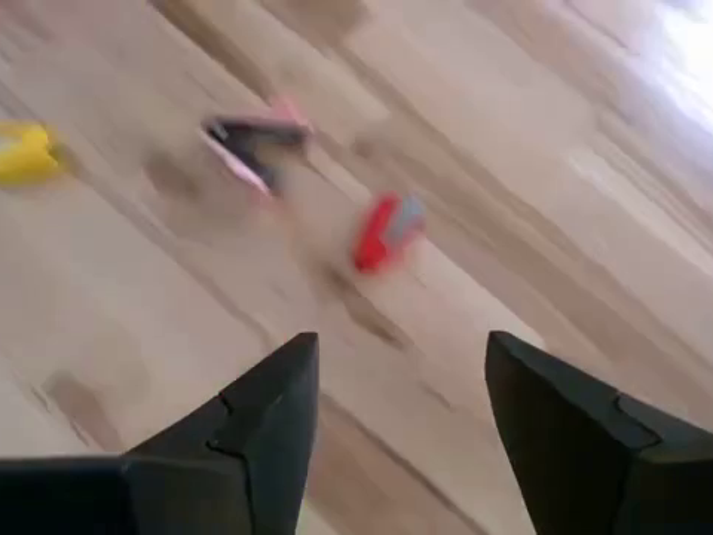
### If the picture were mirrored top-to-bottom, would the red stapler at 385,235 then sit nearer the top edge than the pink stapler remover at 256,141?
yes

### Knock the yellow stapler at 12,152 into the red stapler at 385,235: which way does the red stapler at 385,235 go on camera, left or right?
right

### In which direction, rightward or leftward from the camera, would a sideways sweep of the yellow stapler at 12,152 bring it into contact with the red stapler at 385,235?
rightward

